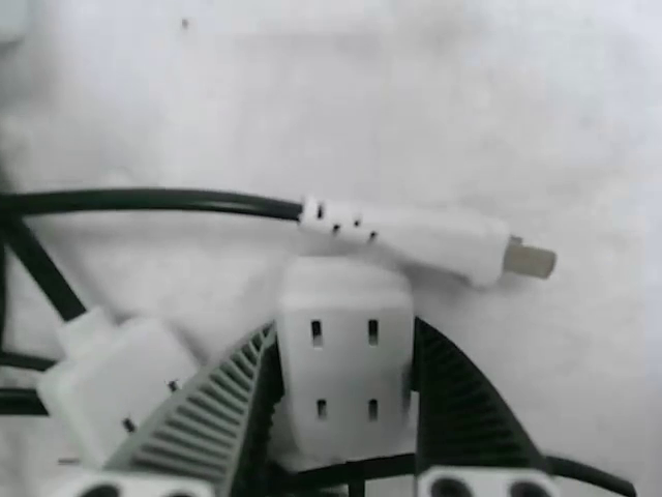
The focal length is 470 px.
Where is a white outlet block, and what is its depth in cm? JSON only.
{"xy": [343, 357], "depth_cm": 9.9}
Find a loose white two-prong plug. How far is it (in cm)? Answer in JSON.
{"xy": [414, 236], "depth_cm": 9.8}
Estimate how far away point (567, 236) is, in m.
0.115
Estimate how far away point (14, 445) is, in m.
0.149
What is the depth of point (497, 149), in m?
0.107
